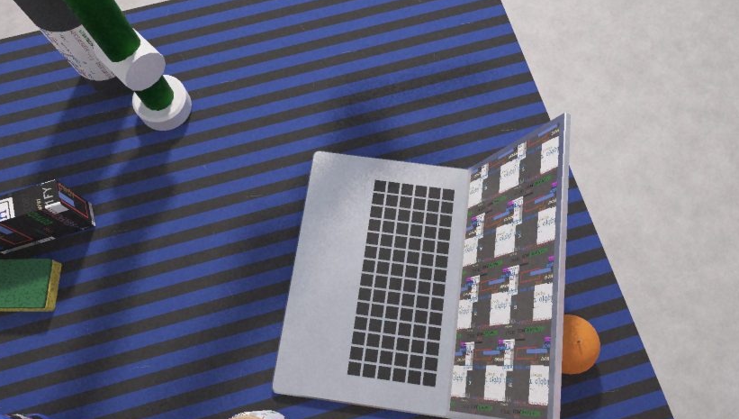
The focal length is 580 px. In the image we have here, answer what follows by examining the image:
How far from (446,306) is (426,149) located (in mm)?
229

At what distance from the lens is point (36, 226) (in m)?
0.75

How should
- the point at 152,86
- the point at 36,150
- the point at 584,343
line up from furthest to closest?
1. the point at 36,150
2. the point at 152,86
3. the point at 584,343

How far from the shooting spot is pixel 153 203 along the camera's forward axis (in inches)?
32.18

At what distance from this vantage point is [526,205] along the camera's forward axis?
662 mm

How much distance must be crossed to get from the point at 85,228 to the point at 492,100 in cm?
60.5

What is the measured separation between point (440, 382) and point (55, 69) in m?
0.72

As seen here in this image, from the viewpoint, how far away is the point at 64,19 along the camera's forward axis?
70.6 cm

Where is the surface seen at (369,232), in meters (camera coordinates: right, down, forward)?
(0.000, 0.030, 0.790)

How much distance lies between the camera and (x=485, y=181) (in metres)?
0.76

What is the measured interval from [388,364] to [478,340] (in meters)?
0.12

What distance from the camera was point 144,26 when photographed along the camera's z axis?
0.91 m

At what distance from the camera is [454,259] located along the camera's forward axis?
2.552 ft

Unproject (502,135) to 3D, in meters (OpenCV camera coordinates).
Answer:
(0.193, -0.107, 0.847)

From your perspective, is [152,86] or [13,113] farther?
[13,113]

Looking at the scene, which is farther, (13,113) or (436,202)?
(13,113)

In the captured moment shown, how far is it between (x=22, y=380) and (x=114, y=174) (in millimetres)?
293

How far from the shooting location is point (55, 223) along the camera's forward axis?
0.76 meters

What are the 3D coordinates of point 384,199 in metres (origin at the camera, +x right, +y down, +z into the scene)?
(0.021, -0.014, 0.805)

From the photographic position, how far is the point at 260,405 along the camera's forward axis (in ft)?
2.41

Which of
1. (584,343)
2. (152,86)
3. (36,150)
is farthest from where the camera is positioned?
(36,150)

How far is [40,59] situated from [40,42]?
0.03 m
